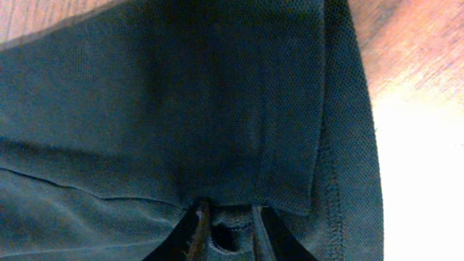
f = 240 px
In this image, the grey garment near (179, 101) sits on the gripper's left.
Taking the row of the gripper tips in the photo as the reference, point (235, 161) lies above it.
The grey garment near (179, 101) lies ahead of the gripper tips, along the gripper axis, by 1.6 centimeters.
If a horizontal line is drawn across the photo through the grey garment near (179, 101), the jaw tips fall below it.
